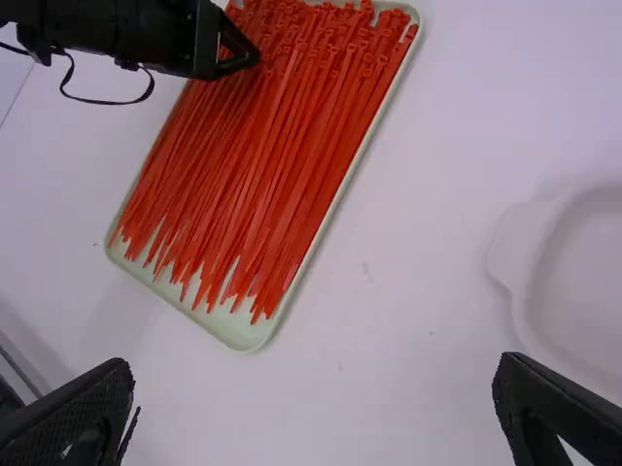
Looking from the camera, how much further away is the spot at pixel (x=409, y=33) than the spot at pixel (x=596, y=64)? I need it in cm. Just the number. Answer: 6.1
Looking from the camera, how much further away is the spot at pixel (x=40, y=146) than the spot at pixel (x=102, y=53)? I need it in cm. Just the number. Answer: 28.4
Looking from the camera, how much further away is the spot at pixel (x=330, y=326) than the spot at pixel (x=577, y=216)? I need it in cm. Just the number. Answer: 6.5
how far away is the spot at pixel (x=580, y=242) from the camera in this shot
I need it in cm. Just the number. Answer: 26.8
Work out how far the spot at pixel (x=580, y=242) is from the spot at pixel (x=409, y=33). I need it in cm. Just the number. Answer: 23.8
